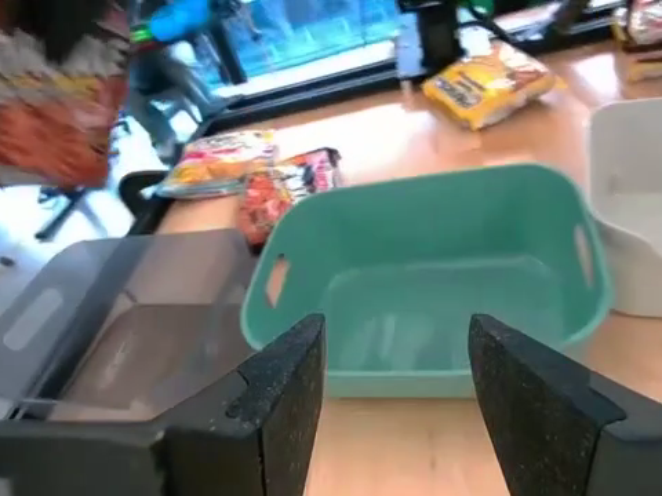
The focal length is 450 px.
(1) how far the spot at column 214, row 256 from the spot at column 457, row 33
(Unit: inches) Tell me briefly.
Solution: roughly 17.3 inches
(2) Work out how far the spot at column 457, row 33 is from the camera's viewpoint. (Unit: inches) Tell me briefly.
Solution: Somewhere near 22.7 inches.
(3) Give me the direct distance from the spot at column 7, row 365 to the spot at column 231, row 130. (Unit: inches) Tell me briefly.
Solution: Estimated: 17.9 inches.
(4) Can you measure the spot at column 559, row 48 to the spot at column 305, row 137 (inches)? Tell me briefly.
Solution: Somewhere around 13.8 inches.
(5) Depth check: is the spot at column 231, row 130 in front of the spot at column 7, row 365 from the camera's point of view?
Solution: no
